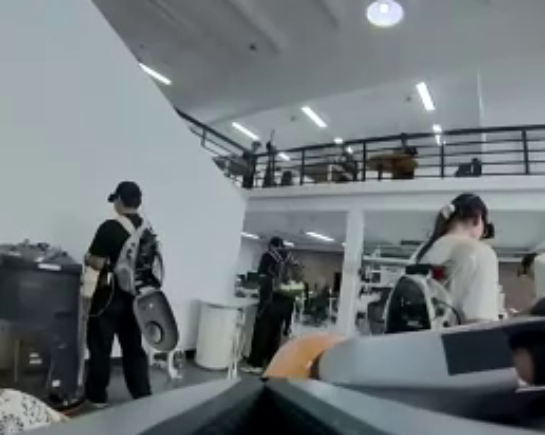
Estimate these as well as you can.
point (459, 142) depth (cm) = 497
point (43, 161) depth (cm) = 204
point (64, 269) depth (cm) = 164
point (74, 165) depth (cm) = 226
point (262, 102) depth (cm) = 676
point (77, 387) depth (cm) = 169
